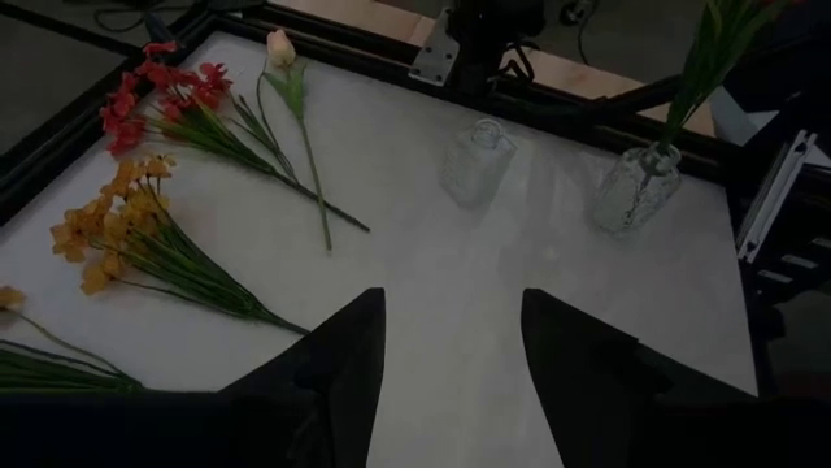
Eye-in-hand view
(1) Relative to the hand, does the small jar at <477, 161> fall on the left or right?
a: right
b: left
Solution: a
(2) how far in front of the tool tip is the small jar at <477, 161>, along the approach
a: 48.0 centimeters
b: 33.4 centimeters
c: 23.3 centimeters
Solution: b
